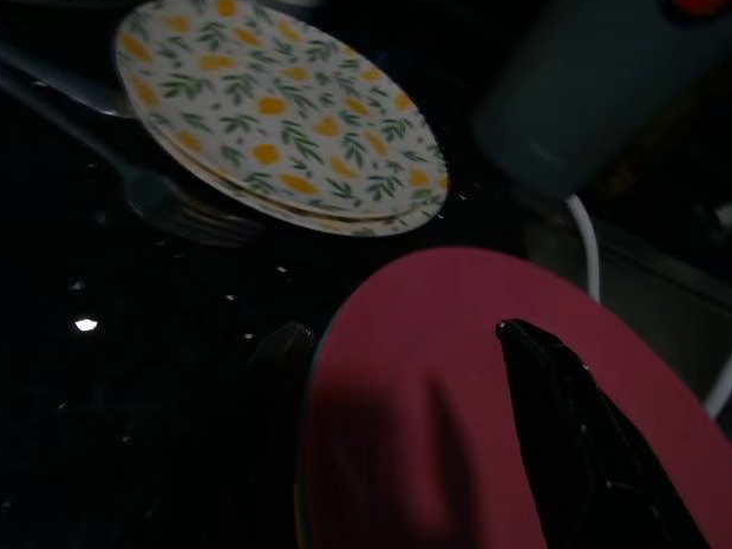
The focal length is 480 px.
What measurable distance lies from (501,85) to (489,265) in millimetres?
237

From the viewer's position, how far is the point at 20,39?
0.224m

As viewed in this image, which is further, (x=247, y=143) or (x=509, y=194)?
(x=509, y=194)

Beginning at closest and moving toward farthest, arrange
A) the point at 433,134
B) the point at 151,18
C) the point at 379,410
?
1. the point at 379,410
2. the point at 151,18
3. the point at 433,134

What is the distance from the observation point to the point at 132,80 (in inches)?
8.96

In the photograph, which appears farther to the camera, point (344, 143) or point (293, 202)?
point (344, 143)

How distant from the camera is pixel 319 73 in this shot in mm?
321

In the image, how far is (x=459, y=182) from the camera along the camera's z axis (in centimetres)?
33.3

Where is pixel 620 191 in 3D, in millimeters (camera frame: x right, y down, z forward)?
(234, -76, 435)

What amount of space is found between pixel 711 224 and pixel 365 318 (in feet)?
1.561

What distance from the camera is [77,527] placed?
11.9 cm

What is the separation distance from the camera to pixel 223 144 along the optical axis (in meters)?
0.234

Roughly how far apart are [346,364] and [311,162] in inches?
5.44

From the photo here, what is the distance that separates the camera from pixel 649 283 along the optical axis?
0.422m

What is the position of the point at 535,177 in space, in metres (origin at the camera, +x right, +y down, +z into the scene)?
(0.133, -0.076, 0.373)

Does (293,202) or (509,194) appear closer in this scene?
(293,202)

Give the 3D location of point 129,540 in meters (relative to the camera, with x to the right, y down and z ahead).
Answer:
(-0.058, 0.066, 0.119)

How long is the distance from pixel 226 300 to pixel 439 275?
8.2cm

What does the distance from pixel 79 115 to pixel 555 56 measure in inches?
11.48

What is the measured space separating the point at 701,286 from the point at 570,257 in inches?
6.65

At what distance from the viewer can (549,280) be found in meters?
0.216

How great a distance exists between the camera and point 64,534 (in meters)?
0.117

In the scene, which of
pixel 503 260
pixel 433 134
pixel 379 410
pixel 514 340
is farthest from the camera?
pixel 433 134
